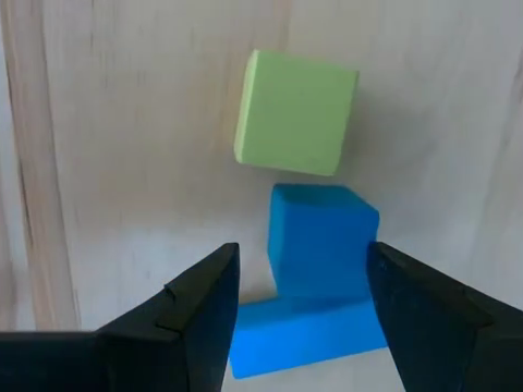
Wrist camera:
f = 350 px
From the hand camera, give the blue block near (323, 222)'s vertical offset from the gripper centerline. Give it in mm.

Up 12 mm

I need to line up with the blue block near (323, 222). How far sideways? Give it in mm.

Right 4 mm

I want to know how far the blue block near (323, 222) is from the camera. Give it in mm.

About 108 mm

